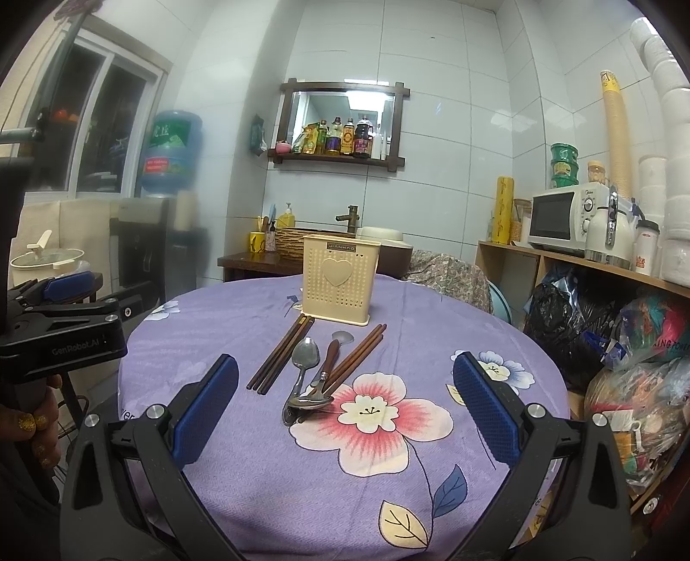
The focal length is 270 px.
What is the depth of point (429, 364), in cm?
36.7
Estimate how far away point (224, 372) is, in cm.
9.2
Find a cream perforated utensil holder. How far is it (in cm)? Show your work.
Position in the image: (339, 266)
Edge pixels: (303, 273), (372, 284)
Apparent size = √((372 - 303)² + (284 - 273)²) = 70 px
Actual size ≈ 13.1 cm
Depth = focal length × actual size / apparent size = 270 × 13.1 / 70 = 50.5 cm
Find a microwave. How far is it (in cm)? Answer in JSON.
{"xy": [561, 213], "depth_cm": 74.9}
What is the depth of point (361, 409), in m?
0.26
